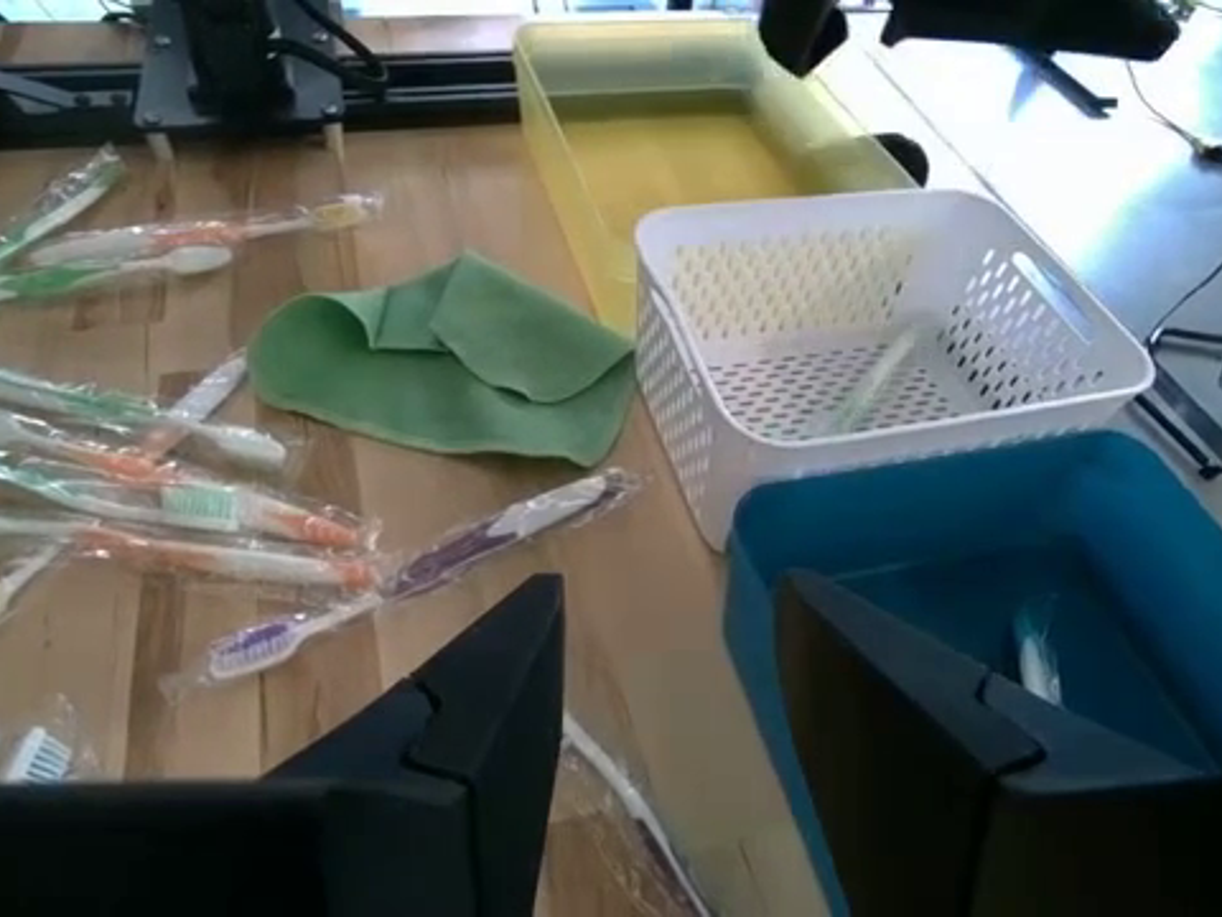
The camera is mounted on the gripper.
What's the overall length of the green cloth at x=449, y=360? 17.3 centimeters
What's the camera's distance to the white basket at x=787, y=281? 42.3 centimeters
How far is the green cloth at x=449, y=360 from the white basket at x=787, y=281? 17.6 centimeters
